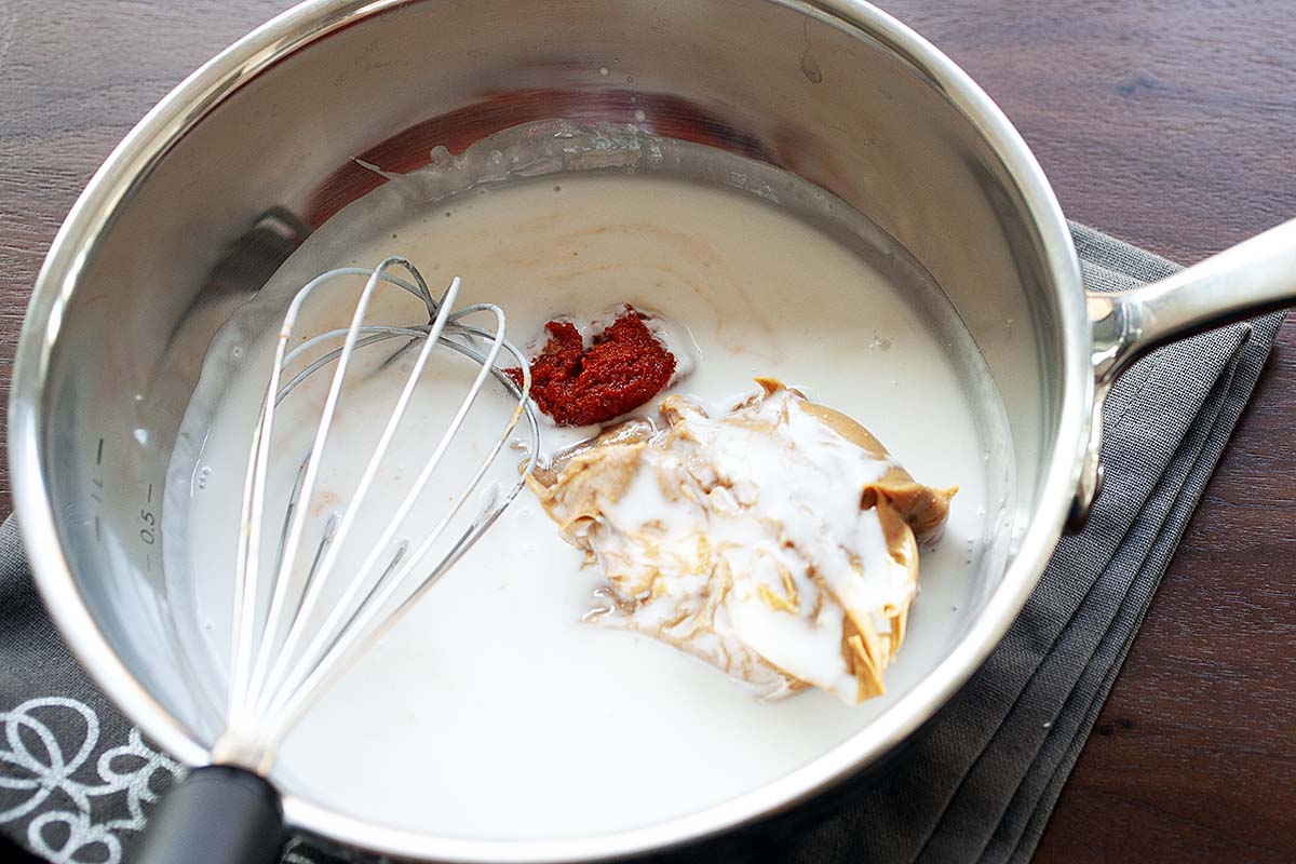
Find the depth of the red curry paste. (in cm)
37.6 cm.
the depth at the whisk wire loop (cm)?
34.6 cm.
For this image, is the camera closer to the point at (674, 219) or not, when compared with the point at (1117, 690)? (Y/N)
N.
For this image, determine the depth of the white liquid. (in cm)
35.9 cm.
Compute the depth of the point at (661, 322) in camera coordinates. (in cm)
39.5 cm.
